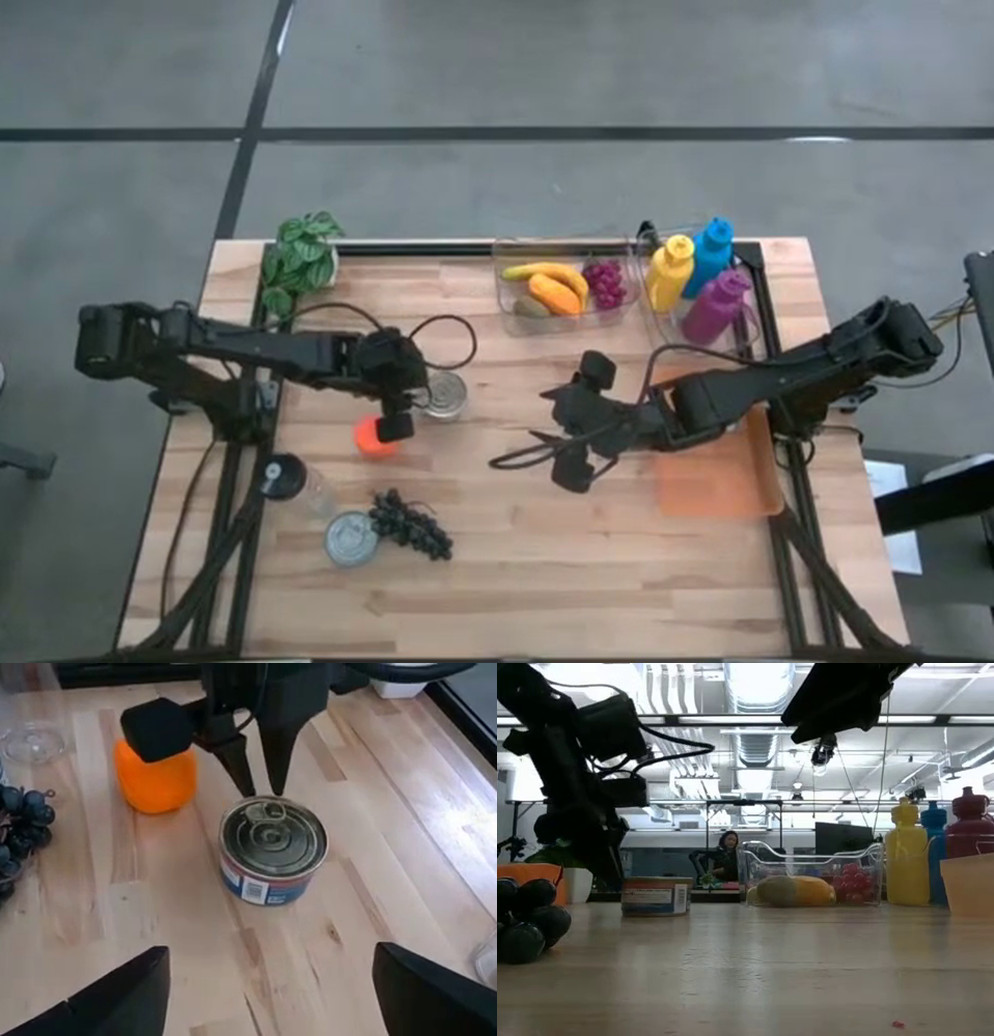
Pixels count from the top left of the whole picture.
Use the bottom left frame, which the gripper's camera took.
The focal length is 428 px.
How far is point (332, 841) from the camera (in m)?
0.394
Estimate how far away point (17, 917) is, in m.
0.317
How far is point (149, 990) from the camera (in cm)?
8.7
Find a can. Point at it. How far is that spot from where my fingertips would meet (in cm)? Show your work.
Where the fingertips would meet: pixel (282, 967), depth ≈ 10.9 cm
Can: pixel (274, 851), depth ≈ 31.7 cm
Ahead = object depth - fingertip depth = 31.7 - 10.9 = 20.8 cm
Right of the fingertips ≈ 1.4 cm
Down from the fingertips ≈ -5.1 cm
Total distance = √(ahead² + right² + down²) = √(20.8² + 1.4² + (-5.1)²) = 21.5 cm
